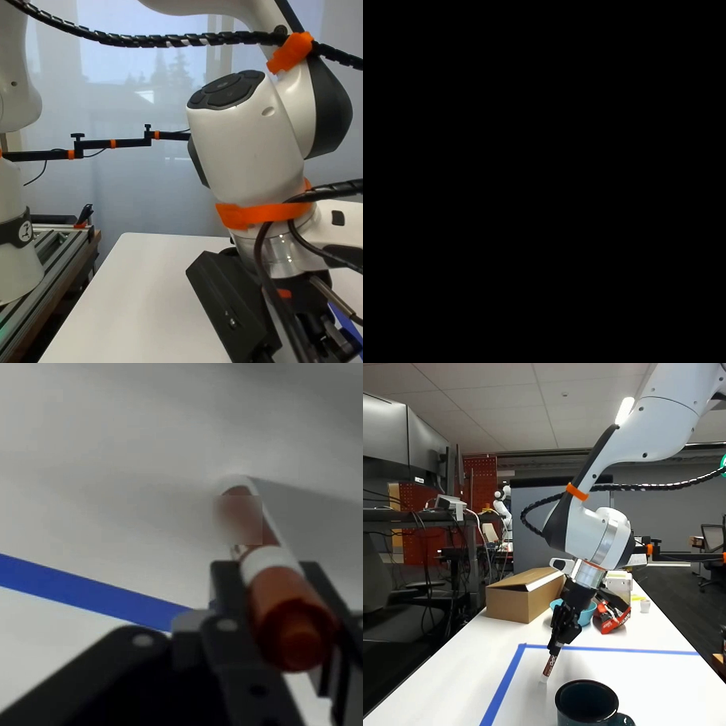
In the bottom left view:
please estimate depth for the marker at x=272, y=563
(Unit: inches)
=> About 6.4 inches.
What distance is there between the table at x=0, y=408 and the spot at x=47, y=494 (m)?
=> Looks like 0.042 metres.
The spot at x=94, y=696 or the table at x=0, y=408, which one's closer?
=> The spot at x=94, y=696, I think.
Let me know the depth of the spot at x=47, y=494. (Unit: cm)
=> 24.1 centimetres or so.
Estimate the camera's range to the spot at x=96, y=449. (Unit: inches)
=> It's roughly 8.8 inches from the lens.
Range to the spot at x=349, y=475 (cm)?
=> Estimated at 23.0 centimetres.
